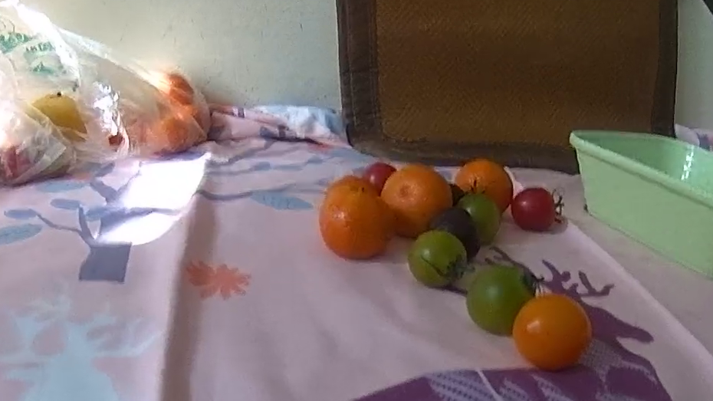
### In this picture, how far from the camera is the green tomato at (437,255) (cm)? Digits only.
25.9

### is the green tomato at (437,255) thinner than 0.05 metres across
yes

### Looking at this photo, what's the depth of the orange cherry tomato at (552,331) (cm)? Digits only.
20.4

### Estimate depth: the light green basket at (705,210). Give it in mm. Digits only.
272

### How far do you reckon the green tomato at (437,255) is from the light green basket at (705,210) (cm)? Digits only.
17.3

